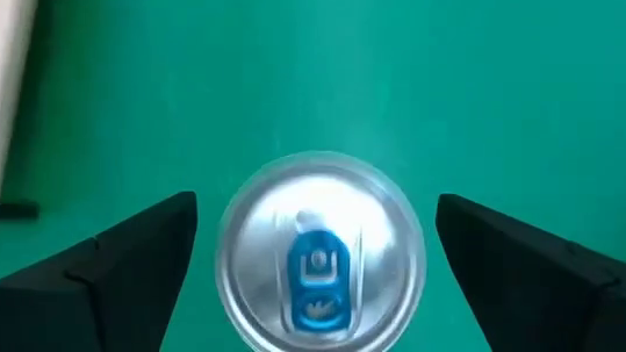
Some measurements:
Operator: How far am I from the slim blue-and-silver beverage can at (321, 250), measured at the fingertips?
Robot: 0.016 metres
